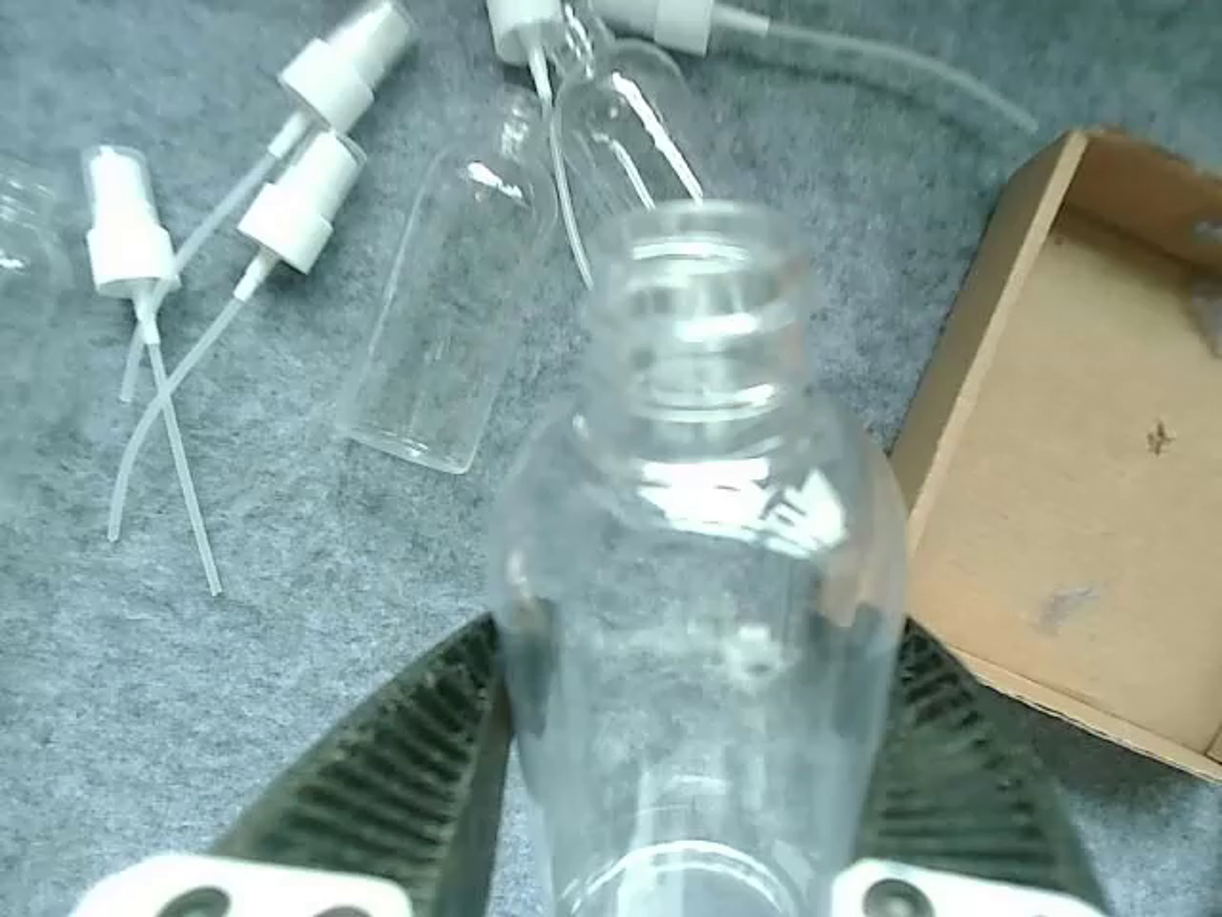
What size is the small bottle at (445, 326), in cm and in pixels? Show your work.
True size: about 12.3 cm
Edge pixels: (397, 456), (531, 97)
Size in the image = sqrt((531 - 397)^2 + (456 - 97)^2) = 383 px
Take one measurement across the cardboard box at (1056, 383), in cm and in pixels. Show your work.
True size: about 16.5 cm
Edge pixels: (1056, 144), (1056, 713)
Size in the image = 713 - 144 = 569 px
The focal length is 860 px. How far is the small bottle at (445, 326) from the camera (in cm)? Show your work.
Depth = focal length * true size / size in the image = 860 * 12.3 / 383 = 27.6 cm
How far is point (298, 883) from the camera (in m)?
0.072
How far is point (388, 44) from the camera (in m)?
0.260
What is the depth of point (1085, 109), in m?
0.283
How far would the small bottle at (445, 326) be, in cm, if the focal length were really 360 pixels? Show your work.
Depth = focal length * true size / size in the image = 360 * 12.3 / 383 = 11.6 cm
